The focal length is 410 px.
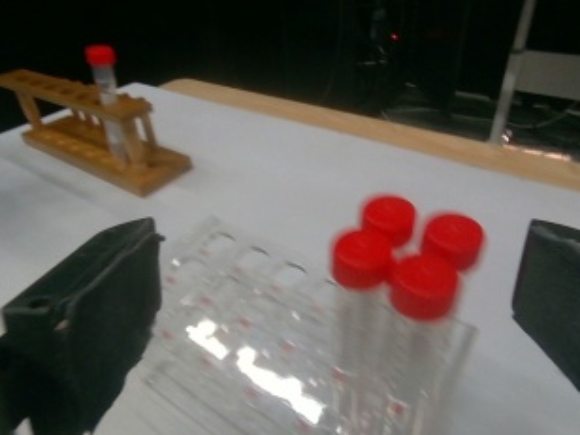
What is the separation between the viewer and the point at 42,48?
3.574ft

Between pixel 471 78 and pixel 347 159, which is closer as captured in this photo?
pixel 347 159

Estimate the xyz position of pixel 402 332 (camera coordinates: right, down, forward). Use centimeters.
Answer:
(3.9, 4.0, 14.3)

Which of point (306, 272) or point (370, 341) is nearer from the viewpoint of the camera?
point (370, 341)

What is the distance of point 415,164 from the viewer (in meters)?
0.42

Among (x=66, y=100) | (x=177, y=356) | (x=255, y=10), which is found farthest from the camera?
(x=255, y=10)

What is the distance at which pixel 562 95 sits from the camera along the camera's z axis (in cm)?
143.9

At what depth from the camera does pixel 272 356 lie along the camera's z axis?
16.9cm

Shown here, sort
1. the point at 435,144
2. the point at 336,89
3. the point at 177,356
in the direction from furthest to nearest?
the point at 336,89
the point at 435,144
the point at 177,356

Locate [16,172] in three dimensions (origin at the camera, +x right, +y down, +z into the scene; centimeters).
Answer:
(-30.6, -5.1, 45.8)

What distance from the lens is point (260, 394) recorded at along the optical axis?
15.6cm

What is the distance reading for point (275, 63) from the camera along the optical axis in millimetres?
1609

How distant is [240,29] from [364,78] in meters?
0.56

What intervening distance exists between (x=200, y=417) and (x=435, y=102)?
1794mm

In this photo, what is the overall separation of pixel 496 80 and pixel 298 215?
2051 mm

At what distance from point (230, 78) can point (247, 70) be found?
0.08 m

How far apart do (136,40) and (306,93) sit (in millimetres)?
649

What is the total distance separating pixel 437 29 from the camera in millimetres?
1676

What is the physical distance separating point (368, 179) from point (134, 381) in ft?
0.88

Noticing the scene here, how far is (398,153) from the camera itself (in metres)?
0.44

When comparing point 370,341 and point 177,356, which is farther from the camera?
point 177,356

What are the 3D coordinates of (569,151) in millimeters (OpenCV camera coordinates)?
(1100, -259, 1583)

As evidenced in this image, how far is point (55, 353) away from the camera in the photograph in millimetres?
61
